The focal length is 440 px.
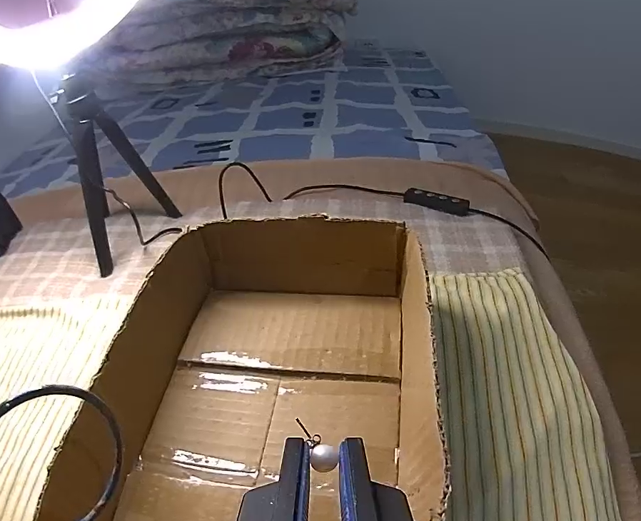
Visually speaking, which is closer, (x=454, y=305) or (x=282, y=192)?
(x=454, y=305)

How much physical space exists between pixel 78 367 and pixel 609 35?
1.850 meters

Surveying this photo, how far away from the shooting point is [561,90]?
1.422 metres

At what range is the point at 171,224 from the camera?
0.459 m

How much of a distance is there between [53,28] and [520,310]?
46.4cm

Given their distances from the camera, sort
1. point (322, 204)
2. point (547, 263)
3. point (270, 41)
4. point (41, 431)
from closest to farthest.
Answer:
point (41, 431), point (547, 263), point (322, 204), point (270, 41)

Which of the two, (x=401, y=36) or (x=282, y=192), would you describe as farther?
(x=401, y=36)

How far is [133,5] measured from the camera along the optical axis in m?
0.303

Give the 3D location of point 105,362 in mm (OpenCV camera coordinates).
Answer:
(-120, 53, 219)

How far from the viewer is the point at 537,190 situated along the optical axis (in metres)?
1.208

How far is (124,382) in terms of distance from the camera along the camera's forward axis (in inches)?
9.09

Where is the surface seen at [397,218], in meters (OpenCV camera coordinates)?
(0.076, -0.043, 0.433)

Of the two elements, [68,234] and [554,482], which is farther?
[68,234]

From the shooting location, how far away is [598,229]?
104.5 centimetres

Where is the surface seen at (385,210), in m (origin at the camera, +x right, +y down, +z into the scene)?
(0.065, -0.052, 0.445)

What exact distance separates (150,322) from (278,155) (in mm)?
403

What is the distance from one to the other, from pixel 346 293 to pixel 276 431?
0.125 m

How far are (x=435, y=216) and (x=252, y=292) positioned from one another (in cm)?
20.5

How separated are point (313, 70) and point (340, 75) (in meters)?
0.085

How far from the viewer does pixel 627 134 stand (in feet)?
4.767

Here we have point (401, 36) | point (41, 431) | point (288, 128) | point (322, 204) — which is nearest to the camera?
point (41, 431)

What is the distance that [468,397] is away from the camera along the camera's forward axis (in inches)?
9.91

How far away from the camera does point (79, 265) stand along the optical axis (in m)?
0.413
